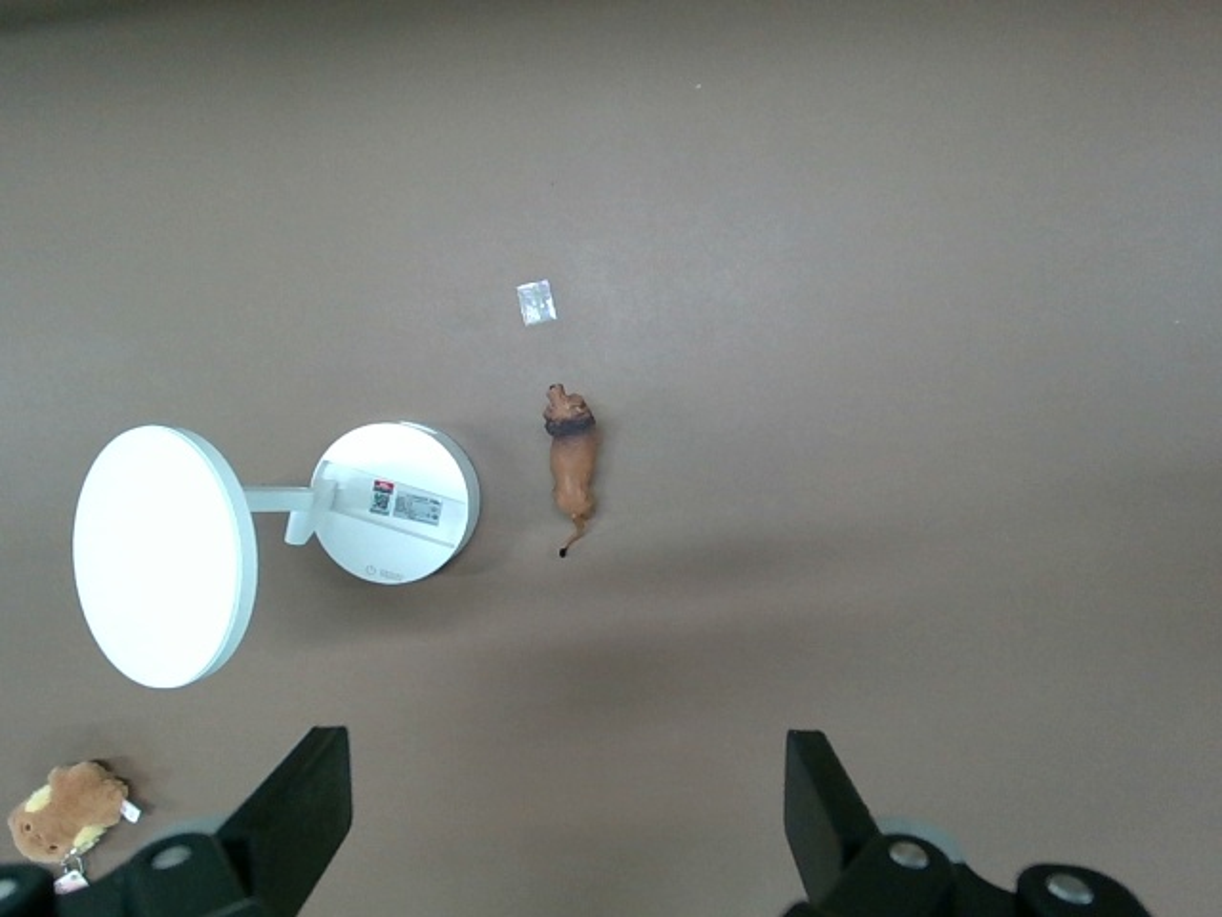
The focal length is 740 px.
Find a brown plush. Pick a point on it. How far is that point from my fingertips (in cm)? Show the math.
Where the fingertips would meet: at (570, 746), depth ~ 16.4 cm
Brown plush: at (69, 812), depth ~ 56.2 cm
Forward = object depth - fingertip depth = 56.2 - 16.4 = 39.8 cm
Right of the fingertips ~ -40.8 cm
Down from the fingertips ~ 20.2 cm
Distance = sqrt(forward**2 + right**2 + down**2) = sqrt(39.8**2 + (-40.8)**2 + 20.2**2) = 60.5 cm
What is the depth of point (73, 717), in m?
0.592
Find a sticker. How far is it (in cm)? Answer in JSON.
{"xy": [384, 488], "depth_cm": 53.4}
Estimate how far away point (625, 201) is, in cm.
54.0
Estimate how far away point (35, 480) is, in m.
0.577
